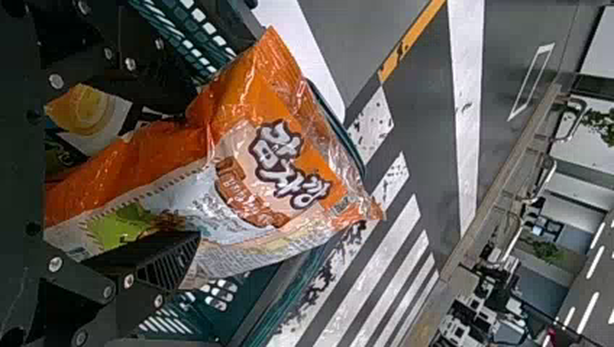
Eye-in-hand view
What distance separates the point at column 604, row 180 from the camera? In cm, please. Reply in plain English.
The point at column 604, row 180 is at a depth of 881.4 centimeters.

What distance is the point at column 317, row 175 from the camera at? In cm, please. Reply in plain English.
Seen from the camera, the point at column 317, row 175 lies at a depth of 21.9 centimeters.

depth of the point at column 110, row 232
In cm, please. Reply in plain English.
Along the camera's viewing axis, the point at column 110, row 232 is 21.4 centimeters out.

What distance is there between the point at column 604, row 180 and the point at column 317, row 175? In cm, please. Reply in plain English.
As the crow flies, the point at column 604, row 180 to the point at column 317, row 175 is 1202.6 centimeters.

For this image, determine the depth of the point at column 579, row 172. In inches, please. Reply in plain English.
Seen from the camera, the point at column 579, row 172 lies at a depth of 349.1 inches.

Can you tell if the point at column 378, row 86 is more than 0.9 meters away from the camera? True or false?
True.

